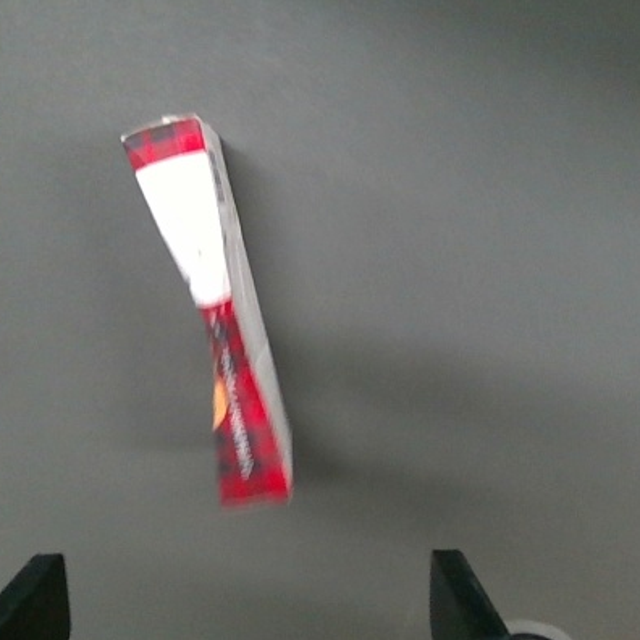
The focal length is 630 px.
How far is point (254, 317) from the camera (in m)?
0.389
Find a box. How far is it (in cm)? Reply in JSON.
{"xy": [209, 309], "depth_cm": 32.5}
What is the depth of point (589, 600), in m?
0.479
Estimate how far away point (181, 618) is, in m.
0.493
